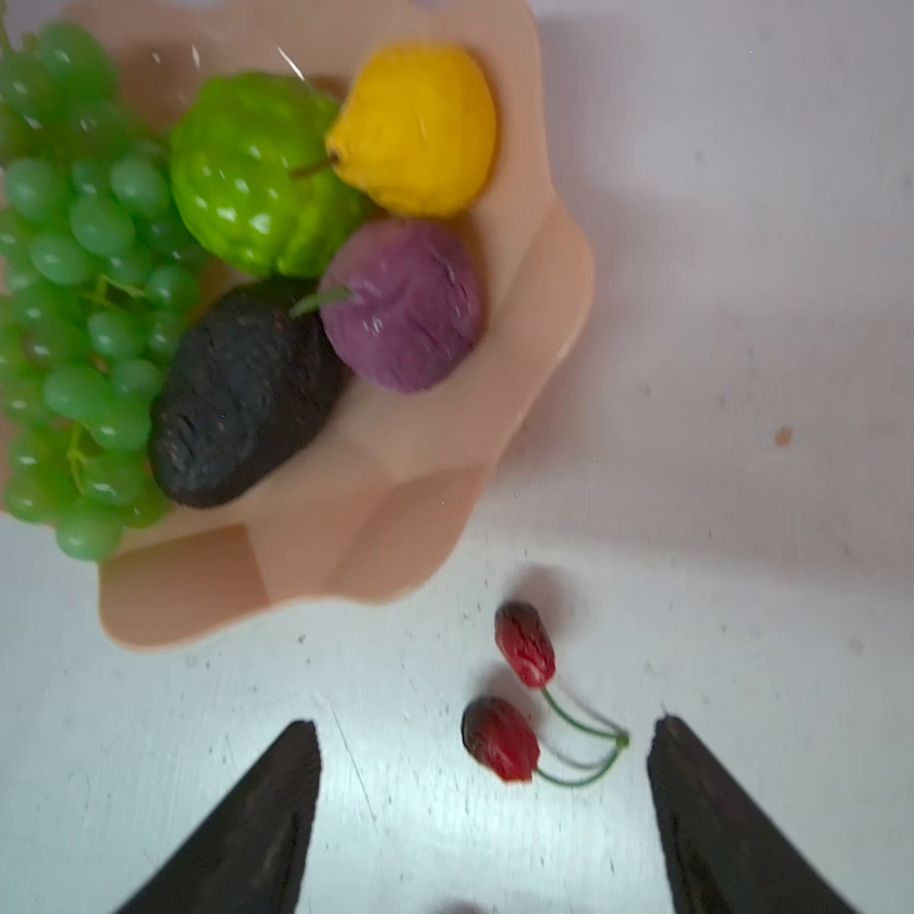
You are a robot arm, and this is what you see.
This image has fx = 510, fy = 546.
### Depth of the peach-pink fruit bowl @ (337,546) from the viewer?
7.3 inches.

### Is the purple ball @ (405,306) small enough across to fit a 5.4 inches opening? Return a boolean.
True

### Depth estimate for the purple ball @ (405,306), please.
6.7 inches.

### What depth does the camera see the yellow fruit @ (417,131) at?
6.4 inches.

